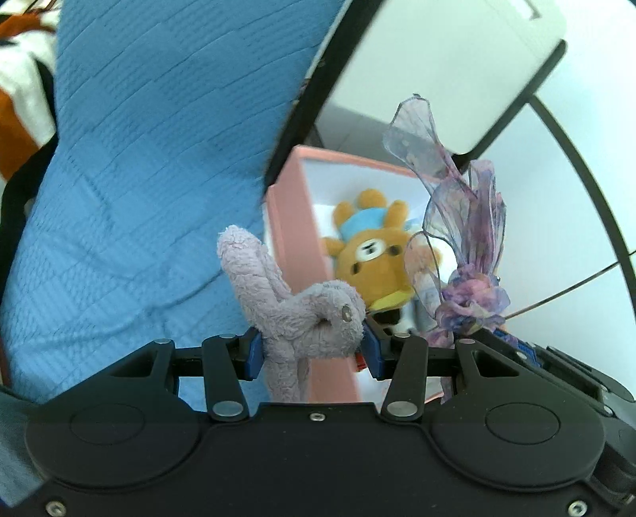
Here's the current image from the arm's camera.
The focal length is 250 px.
Prompt: I'd like the distance from the camera to point 362,413. In m, please. Digits only.
Response: 0.057

Prompt: Which is nearer to us in this shot, point 222,366 or point 237,195?
Response: point 222,366

Prompt: What depth would a depth sensor at the camera report for point 330,321 in m? Digits only.
Response: 0.115

Prompt: Distance, point 222,366 to point 237,195 in m? Digits only.
Response: 0.334

Prompt: Distance of point 192,332 from the lens in m? Digits only.
Response: 0.267

Prompt: Distance of point 450,364 from the lens in m? Digits only.
Response: 0.082

Prompt: please estimate depth for point 167,292
In m, please. Digits only.
Response: 0.269

